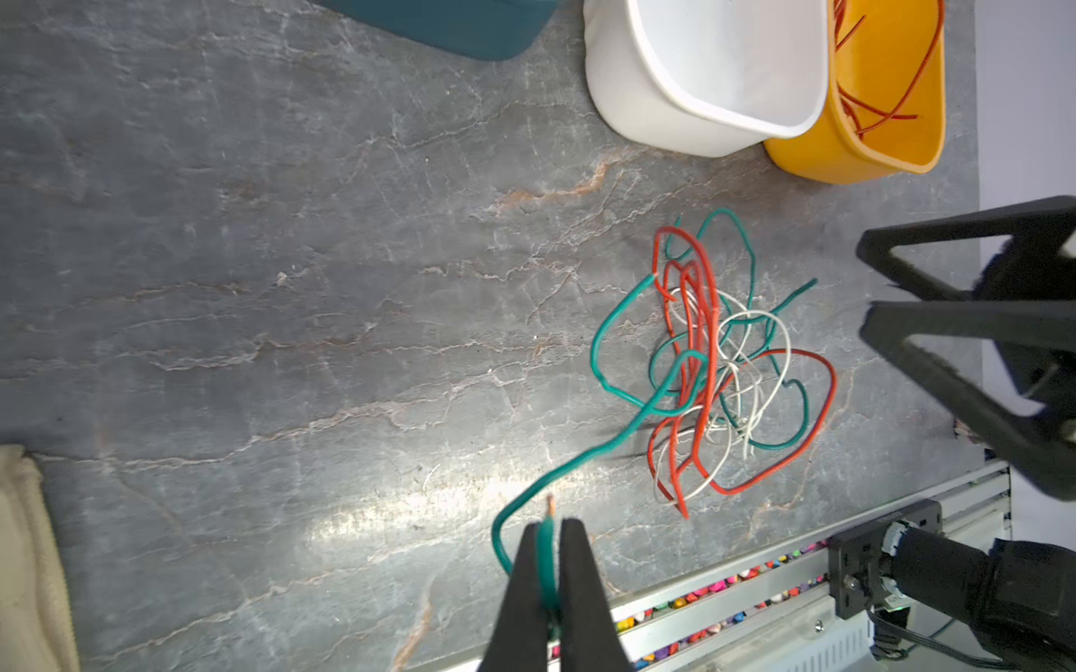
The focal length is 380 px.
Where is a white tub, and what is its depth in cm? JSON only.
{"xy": [708, 75], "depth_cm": 29.5}
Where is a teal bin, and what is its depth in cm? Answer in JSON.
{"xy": [479, 29], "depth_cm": 18.6}
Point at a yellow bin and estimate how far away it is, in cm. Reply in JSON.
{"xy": [880, 59], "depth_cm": 35.6}
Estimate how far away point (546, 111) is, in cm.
23.9
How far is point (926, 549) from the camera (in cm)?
35.5
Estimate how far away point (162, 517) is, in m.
0.16
